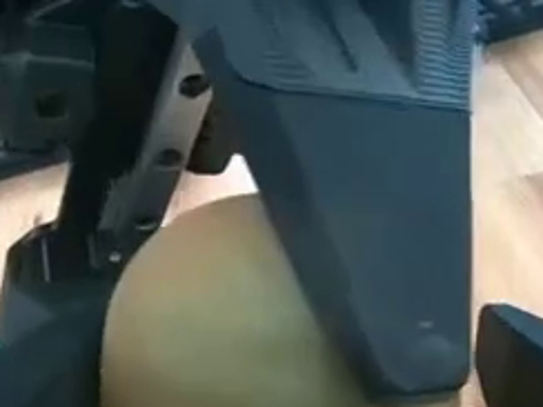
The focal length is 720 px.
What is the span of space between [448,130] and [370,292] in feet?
0.079

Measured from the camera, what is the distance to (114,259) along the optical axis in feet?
0.552

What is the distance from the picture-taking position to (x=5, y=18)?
0.437 ft

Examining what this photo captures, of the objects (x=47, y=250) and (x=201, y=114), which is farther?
(x=47, y=250)

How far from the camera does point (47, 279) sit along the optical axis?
0.161 m

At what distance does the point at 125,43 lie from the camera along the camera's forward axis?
136 mm

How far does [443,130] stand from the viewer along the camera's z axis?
0.087 m

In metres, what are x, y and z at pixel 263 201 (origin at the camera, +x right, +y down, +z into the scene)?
(-0.001, 0.000, 0.084)

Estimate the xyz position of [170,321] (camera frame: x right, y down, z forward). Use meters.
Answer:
(-0.012, 0.014, 0.084)

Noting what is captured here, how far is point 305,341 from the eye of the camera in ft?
0.261

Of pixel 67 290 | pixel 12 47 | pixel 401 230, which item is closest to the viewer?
pixel 401 230

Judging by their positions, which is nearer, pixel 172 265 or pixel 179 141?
pixel 172 265

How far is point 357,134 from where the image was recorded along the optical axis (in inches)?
3.25

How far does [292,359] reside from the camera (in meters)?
0.079

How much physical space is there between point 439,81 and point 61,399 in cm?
6.0

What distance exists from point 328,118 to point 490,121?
15.11 inches

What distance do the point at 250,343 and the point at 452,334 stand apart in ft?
0.071

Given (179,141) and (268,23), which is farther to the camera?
(179,141)

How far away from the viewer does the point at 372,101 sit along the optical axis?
0.279ft

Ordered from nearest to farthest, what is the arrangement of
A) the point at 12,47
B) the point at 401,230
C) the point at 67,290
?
the point at 401,230 < the point at 12,47 < the point at 67,290

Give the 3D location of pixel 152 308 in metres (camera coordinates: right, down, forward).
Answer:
(-0.014, 0.012, 0.086)

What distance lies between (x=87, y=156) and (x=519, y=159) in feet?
1.038

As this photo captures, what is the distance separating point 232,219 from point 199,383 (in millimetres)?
21
